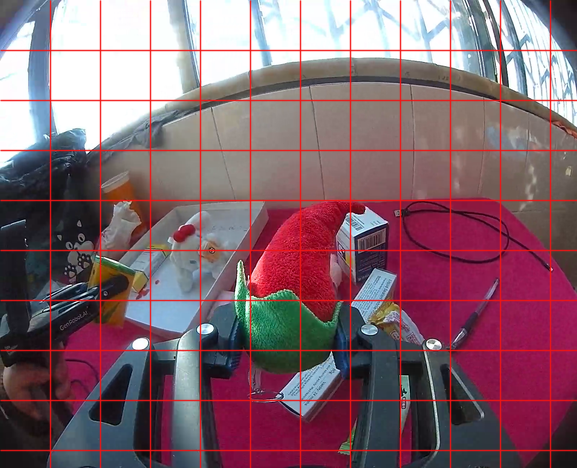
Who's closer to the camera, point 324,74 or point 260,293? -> Point 260,293
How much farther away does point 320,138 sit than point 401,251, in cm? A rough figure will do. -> 9 centimeters
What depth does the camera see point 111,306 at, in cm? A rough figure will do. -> 18 centimeters
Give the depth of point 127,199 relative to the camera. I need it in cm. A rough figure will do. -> 45 centimeters
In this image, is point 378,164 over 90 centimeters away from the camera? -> No
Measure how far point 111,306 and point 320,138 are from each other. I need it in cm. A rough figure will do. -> 42 centimeters
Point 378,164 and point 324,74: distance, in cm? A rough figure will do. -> 21 centimeters
